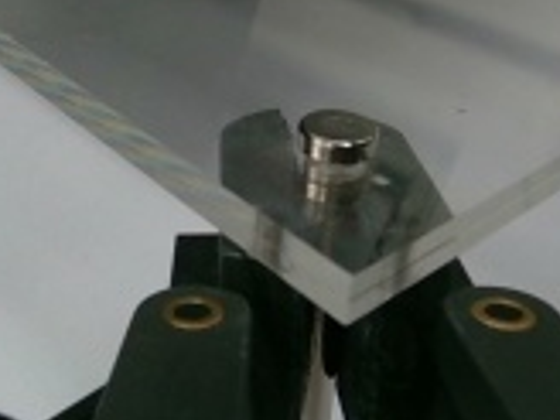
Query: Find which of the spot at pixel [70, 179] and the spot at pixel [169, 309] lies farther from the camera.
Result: the spot at pixel [70, 179]
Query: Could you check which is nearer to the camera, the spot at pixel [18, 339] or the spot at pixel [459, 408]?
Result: the spot at pixel [459, 408]
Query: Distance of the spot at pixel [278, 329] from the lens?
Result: 3.3 inches
